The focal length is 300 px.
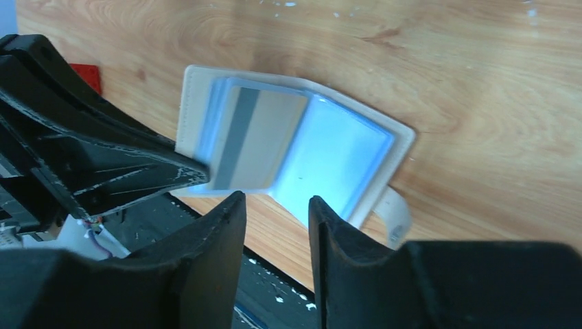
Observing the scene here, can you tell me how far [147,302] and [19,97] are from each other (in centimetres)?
13.6

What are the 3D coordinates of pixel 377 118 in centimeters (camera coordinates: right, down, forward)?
(5.8, -2.9, 19.2)

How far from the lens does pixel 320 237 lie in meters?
0.09

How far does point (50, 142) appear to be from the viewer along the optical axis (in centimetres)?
15.7

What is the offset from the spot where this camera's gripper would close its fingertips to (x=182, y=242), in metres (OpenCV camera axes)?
(-0.025, 0.005, -0.063)

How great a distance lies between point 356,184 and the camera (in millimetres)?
200

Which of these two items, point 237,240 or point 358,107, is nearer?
point 237,240

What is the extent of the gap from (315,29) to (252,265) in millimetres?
215

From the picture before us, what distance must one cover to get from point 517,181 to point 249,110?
0.16 m

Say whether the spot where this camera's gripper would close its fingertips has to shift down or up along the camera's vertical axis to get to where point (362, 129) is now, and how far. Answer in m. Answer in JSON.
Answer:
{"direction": "up", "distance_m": 0.039}

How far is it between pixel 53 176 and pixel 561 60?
0.875ft

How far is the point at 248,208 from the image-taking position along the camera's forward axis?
0.27 meters

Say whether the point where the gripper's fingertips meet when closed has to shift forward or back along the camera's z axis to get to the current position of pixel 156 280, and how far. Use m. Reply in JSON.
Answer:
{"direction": "back", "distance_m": 0.098}

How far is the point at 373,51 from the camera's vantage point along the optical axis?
0.614ft

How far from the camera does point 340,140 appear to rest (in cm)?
20.0

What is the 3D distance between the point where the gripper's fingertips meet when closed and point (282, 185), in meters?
0.09

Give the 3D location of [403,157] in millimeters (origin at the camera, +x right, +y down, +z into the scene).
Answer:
(74, -4, 189)

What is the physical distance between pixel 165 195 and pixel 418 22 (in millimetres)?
301

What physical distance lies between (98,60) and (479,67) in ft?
1.33

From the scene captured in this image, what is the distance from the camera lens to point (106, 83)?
365mm

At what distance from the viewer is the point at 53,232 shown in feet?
0.56

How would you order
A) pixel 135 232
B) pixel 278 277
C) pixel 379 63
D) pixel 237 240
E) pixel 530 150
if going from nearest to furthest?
pixel 237 240
pixel 530 150
pixel 379 63
pixel 278 277
pixel 135 232

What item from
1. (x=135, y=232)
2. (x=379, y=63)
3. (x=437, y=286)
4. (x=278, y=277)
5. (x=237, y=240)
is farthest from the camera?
(x=135, y=232)

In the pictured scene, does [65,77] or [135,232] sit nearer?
[65,77]

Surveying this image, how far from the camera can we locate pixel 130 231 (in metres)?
0.39

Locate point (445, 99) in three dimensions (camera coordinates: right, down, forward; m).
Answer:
(0.091, -0.037, 0.170)
